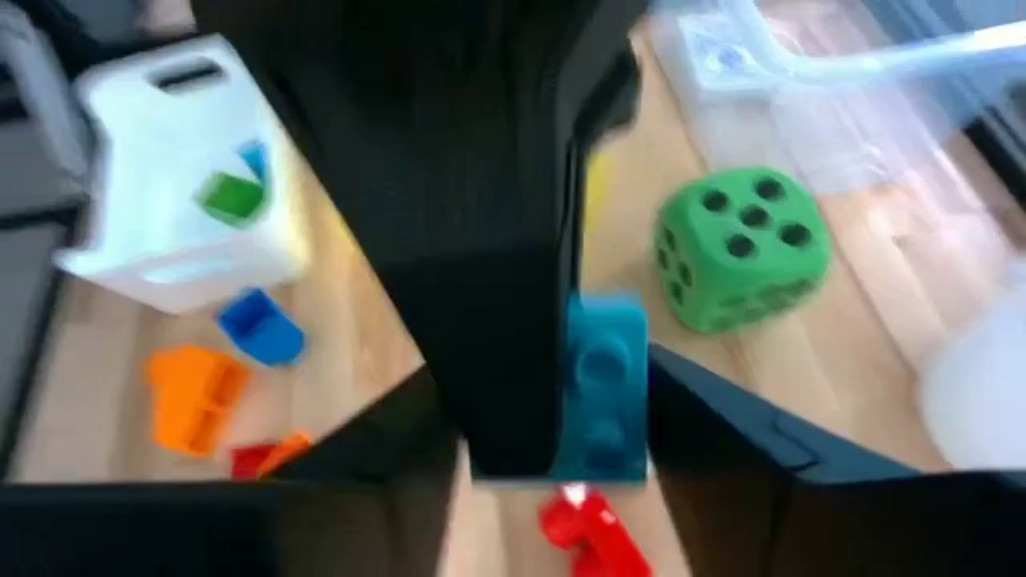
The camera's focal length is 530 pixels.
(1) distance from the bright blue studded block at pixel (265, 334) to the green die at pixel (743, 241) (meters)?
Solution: 0.288 meters
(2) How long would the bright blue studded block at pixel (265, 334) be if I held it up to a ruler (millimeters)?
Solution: 57 millimeters
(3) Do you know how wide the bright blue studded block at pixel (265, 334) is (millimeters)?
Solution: 32 millimeters
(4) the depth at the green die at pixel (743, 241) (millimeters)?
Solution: 294 millimeters
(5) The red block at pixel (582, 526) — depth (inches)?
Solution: 11.0 inches
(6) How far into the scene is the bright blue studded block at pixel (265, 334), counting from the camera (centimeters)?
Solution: 32.1 centimeters
